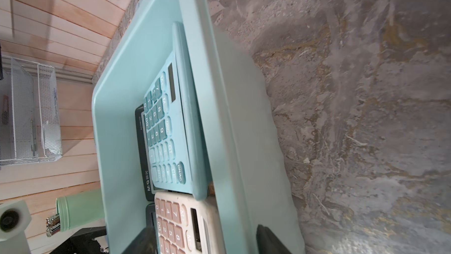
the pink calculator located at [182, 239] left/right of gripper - left
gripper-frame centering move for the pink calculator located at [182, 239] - left 0.8 in, then down 1.5 in
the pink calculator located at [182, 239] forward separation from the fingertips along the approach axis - 1.0 in
